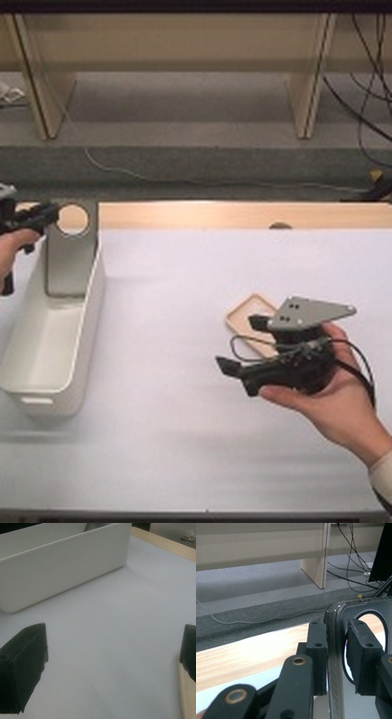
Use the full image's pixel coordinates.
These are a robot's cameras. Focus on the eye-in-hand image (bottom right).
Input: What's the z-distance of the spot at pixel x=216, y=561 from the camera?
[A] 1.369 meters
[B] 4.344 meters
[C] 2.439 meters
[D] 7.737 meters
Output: A
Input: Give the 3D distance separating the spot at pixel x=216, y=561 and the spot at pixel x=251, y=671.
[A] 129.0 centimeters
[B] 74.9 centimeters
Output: A
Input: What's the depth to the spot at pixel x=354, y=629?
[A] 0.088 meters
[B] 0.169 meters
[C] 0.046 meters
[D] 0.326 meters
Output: A
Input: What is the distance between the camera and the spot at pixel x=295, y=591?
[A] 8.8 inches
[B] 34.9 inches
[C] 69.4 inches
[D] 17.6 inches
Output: C
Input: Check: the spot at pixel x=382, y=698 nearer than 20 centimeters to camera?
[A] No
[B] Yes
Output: B
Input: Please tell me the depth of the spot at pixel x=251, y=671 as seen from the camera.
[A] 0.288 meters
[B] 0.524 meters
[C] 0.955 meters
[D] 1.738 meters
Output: A
